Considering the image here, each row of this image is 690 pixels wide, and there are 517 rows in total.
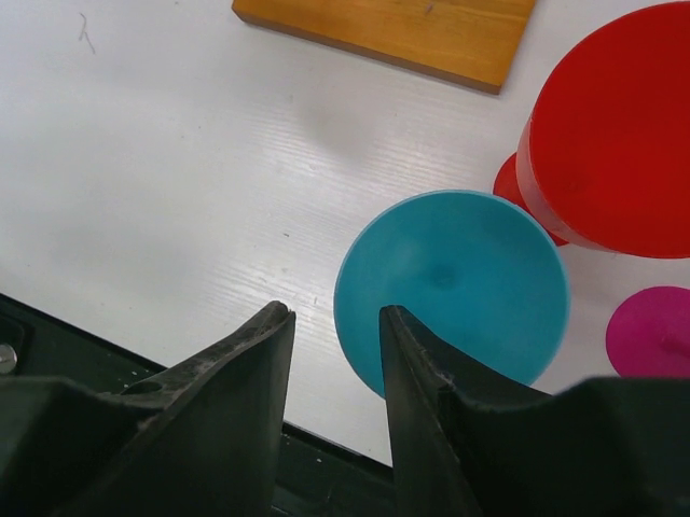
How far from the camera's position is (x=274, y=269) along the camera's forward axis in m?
0.345

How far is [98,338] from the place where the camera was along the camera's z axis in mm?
383

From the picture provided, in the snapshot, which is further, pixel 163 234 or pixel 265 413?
pixel 163 234

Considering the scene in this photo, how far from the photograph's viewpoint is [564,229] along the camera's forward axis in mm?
150

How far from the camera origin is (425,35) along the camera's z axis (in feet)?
0.961

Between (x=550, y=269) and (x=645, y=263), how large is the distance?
0.195 metres

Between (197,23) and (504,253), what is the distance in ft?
1.080

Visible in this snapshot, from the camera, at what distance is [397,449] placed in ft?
0.356

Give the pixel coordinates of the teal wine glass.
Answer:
(453, 280)

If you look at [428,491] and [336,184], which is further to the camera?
[336,184]

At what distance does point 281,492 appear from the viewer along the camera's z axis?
348 millimetres

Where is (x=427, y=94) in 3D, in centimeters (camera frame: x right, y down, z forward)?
(6.3, -12.0, 31.3)

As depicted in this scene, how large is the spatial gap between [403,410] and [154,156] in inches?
13.47

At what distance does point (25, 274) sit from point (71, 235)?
65 mm

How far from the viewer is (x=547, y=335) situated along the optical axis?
0.487 ft

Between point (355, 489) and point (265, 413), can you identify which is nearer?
point (265, 413)

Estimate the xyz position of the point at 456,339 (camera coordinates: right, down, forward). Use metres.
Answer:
(0.046, 0.034, 0.172)

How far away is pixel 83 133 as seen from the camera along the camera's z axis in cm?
38.0
